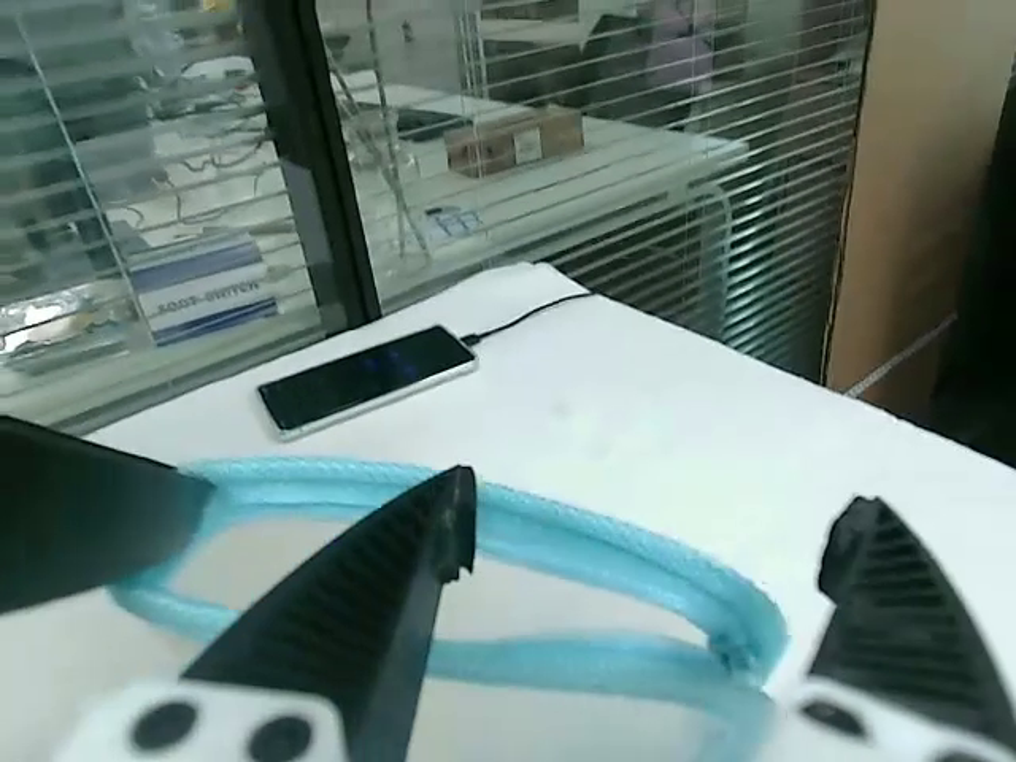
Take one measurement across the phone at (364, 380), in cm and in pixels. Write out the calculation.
Real size ~ 16.4 cm
Endpoints: (269, 413), (466, 345)
Size in the image = sqrt((466 - 269)**2 + (413 - 345)**2) = 208 px
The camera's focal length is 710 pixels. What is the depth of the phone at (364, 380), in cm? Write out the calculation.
Depth = focal length * real size / size in the image = 710 * 16.4 / 208 = 56.0 cm
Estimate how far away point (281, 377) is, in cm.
59.4
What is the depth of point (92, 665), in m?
0.364
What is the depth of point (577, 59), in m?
0.791
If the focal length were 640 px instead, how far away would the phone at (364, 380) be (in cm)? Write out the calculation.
Depth = focal length * real size / size in the image = 640 * 16.4 / 208 = 50.5 cm
